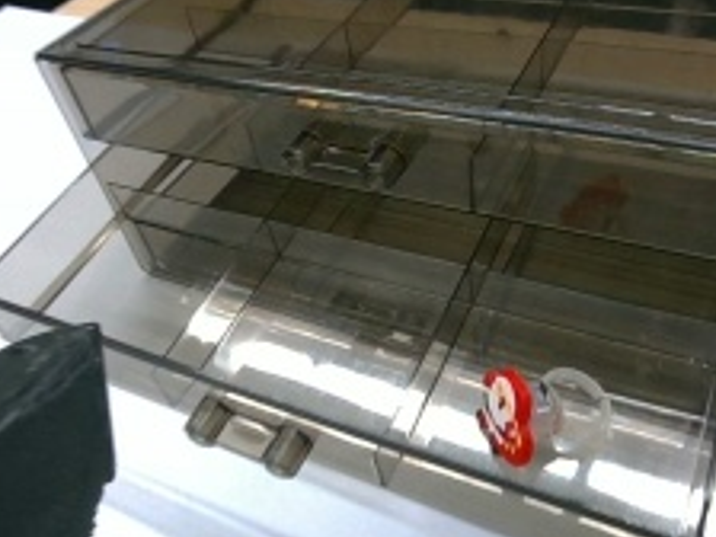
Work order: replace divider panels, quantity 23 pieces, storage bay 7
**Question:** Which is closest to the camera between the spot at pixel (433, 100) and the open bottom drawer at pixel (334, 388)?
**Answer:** the spot at pixel (433, 100)

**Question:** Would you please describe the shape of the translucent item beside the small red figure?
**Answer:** Round, like a ring

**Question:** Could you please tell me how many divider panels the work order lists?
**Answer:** 23 pieces

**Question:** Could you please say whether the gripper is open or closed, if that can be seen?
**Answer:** Can't tell; only one dark part is visible at the edge

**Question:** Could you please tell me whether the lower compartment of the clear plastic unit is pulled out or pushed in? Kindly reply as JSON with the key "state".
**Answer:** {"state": "pulled out"}

